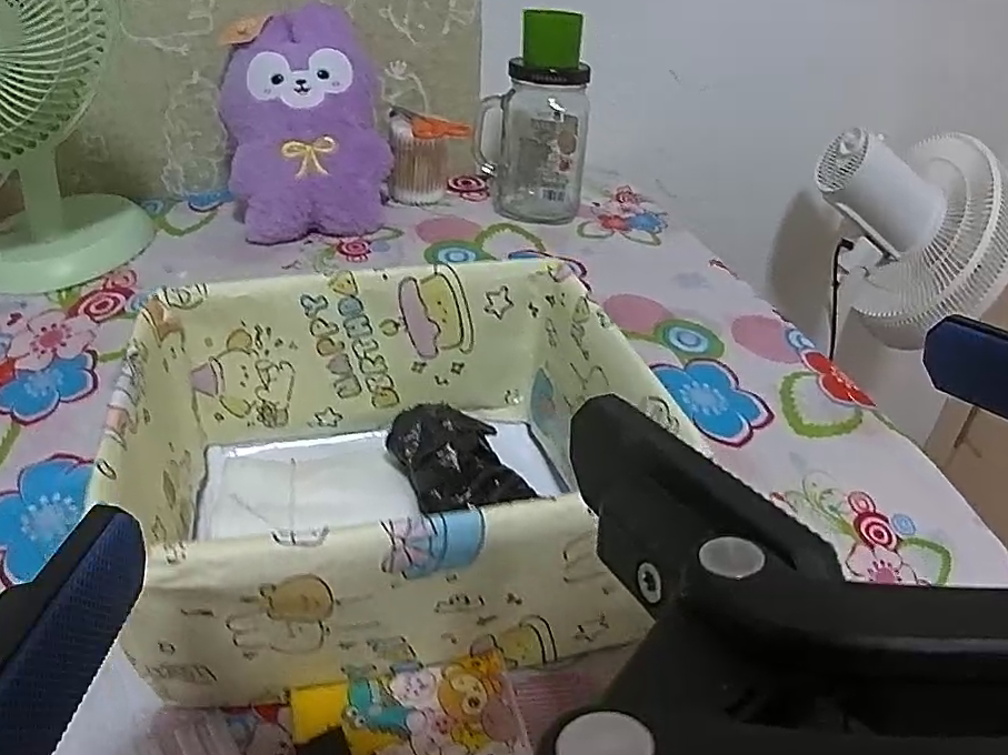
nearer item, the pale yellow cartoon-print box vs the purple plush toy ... pale yellow cartoon-print box
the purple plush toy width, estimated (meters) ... 0.126
